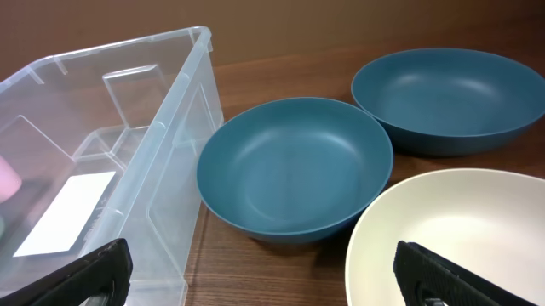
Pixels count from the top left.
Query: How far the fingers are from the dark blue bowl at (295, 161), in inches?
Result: approx 9.8 in
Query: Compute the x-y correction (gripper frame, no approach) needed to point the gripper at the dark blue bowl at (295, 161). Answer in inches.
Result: 1.2 in to the right; 3.1 in down
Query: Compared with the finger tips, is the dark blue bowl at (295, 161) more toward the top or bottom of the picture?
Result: top
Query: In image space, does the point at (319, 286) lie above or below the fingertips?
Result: below
